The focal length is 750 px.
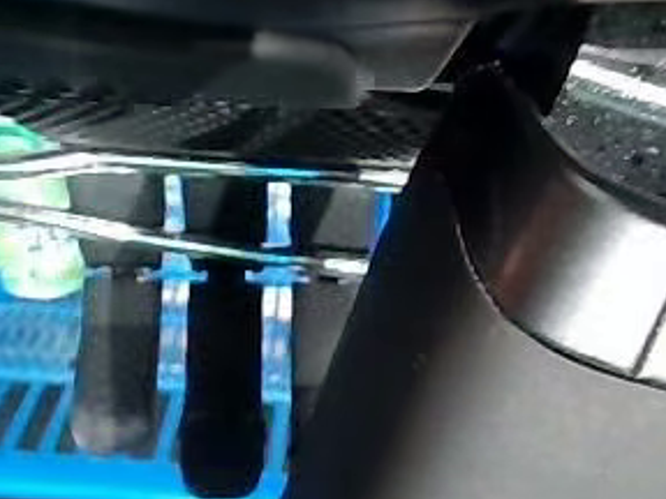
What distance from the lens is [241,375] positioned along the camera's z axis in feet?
0.566

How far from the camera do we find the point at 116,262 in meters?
0.170

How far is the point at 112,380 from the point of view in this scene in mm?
170

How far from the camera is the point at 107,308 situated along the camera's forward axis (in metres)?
0.171

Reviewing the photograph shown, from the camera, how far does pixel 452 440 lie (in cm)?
6.5

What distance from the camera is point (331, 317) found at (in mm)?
171
